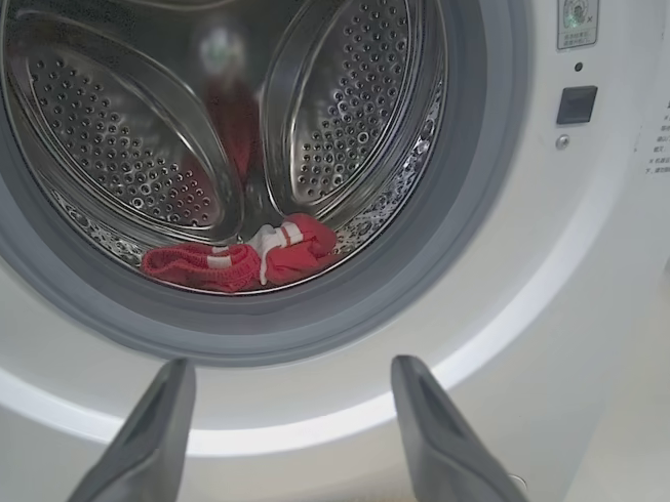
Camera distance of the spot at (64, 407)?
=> 312mm.
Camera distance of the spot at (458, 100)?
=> 315mm.
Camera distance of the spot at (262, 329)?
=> 338mm.
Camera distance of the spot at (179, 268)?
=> 373mm.
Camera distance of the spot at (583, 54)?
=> 299mm.
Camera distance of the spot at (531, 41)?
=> 290mm.
